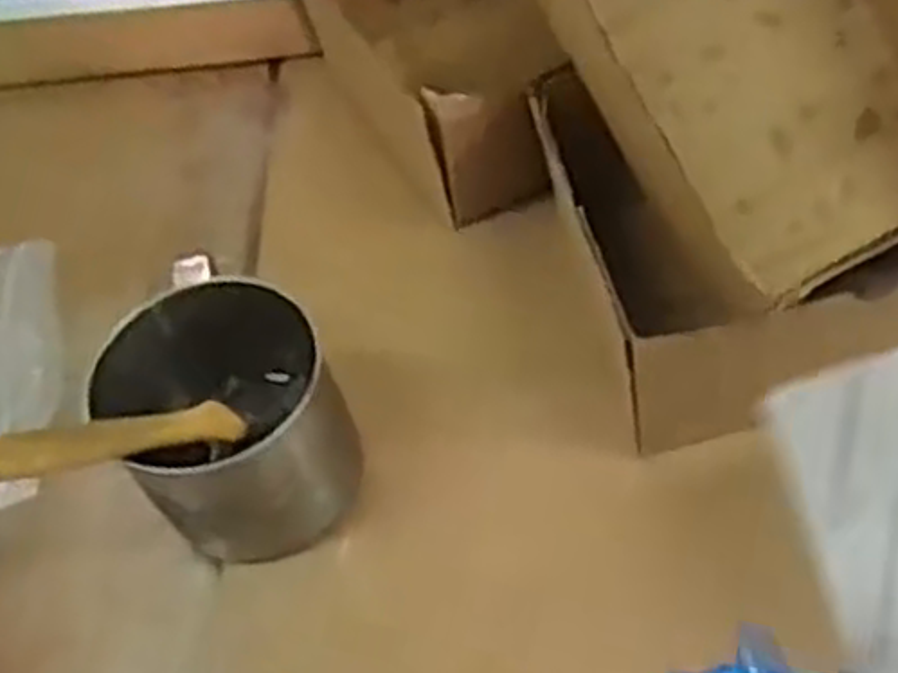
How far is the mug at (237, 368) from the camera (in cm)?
52.6
